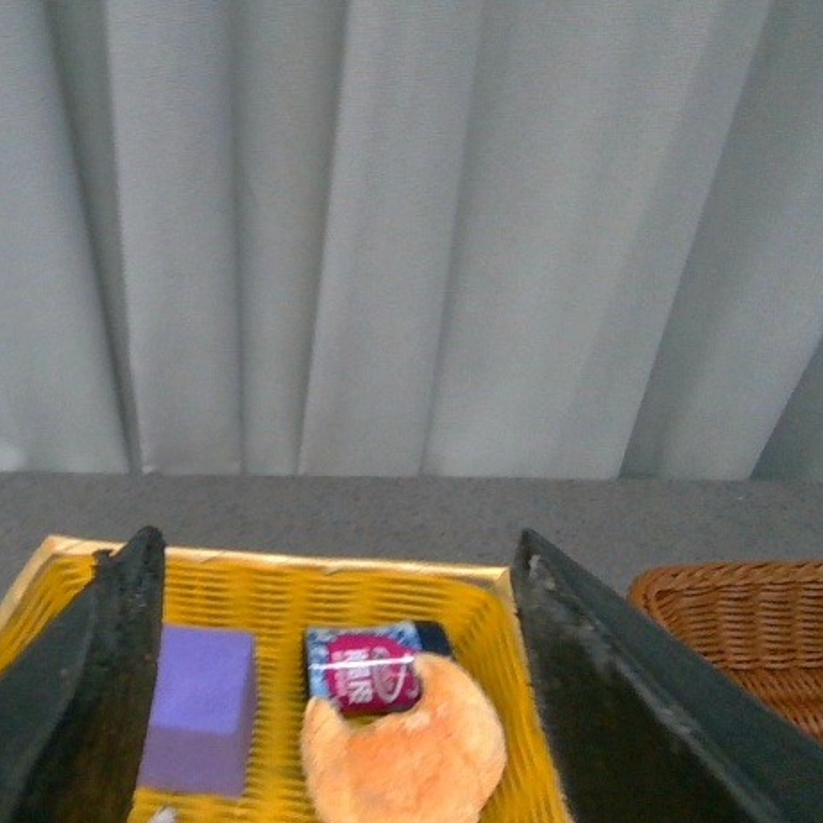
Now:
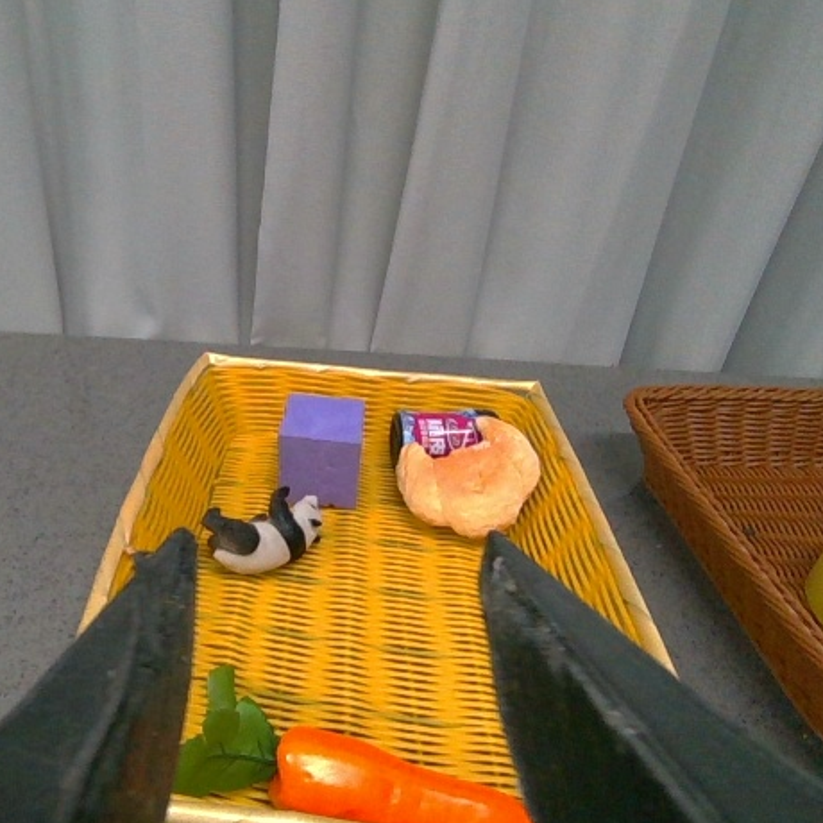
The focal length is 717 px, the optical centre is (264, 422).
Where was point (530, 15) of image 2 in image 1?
[479, 43]
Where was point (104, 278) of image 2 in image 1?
out of view
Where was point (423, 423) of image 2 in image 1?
[339, 657]
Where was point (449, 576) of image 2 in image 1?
out of view
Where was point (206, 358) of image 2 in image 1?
[50, 545]
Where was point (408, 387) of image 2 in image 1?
[327, 579]
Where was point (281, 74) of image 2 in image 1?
[126, 147]
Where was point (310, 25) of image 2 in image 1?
[158, 78]
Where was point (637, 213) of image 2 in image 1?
[640, 297]
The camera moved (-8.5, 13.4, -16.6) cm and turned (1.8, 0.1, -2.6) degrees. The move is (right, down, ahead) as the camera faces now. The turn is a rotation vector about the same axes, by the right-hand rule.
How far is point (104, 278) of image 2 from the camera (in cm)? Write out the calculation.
In image 1: out of view, so can't triangulate
Depth ~ 71.8 cm
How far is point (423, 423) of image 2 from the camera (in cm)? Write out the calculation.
In image 1: (339, 657)
Lens distortion: small
Without the rotation = (339, 657) rotated by (-1.8, -0.1, 2.6) degrees = (327, 685)
Parallax in y = 685 - 423 = 262 px
Pixels from centre = 685 - 422 = 263 px
Depth = (focal length * move down - pixels from centre * move ahead) / parallax = (717 * 13.4 - 263 * (-16.6)) / 262 = (9607.8 - (-4365.8)) / 262 = 13973.6 / 262 = 53.3 cm
